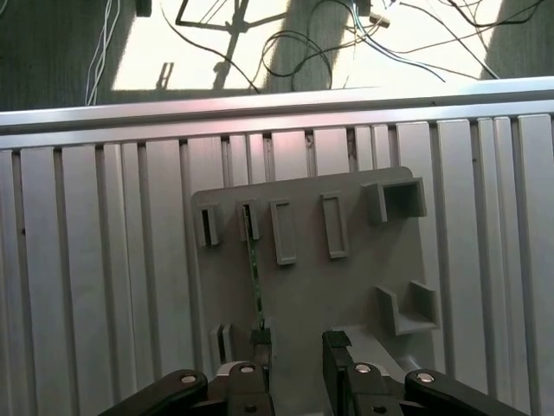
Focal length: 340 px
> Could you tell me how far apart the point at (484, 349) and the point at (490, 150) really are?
~190 millimeters.
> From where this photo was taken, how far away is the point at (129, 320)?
~319 millimeters.
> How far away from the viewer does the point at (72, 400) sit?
~317 millimeters.
